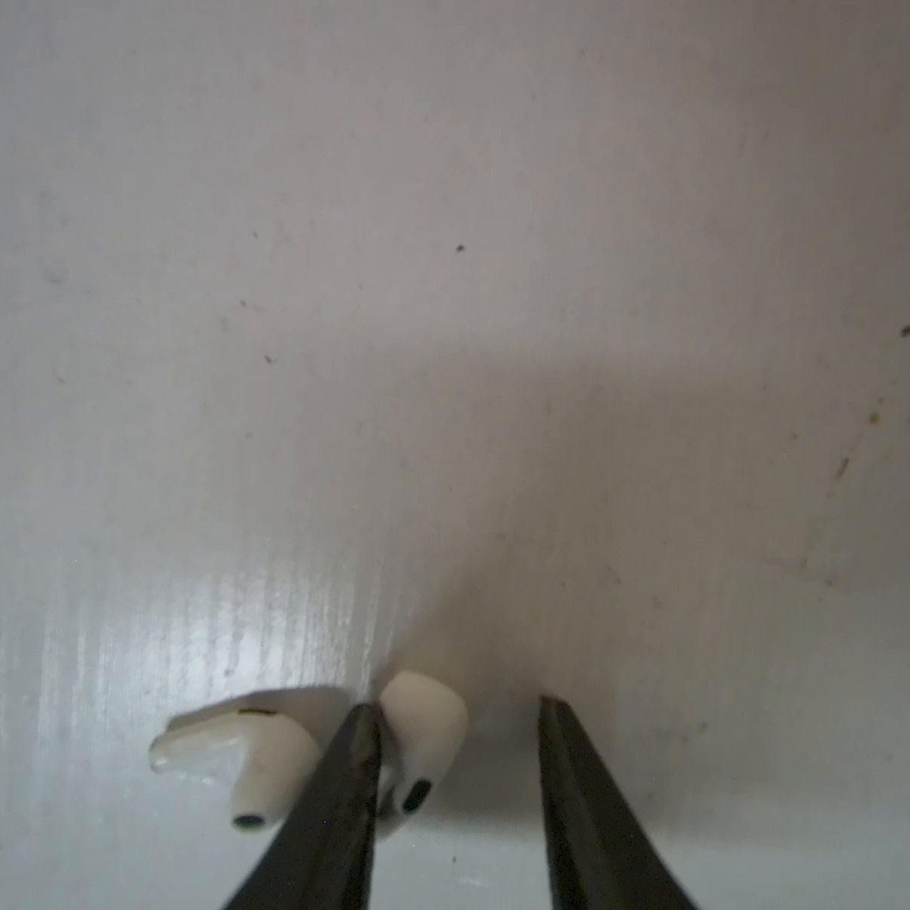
tool tip to the white earbud near (423,709), distance please
Give it in mm.
7 mm

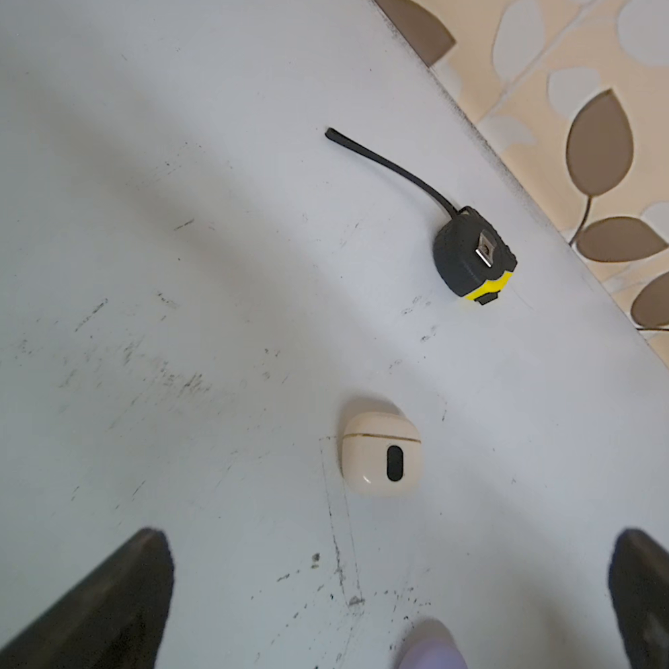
tool tip to the cream charging case near (382,438), distance please
Give it in mm.
178 mm

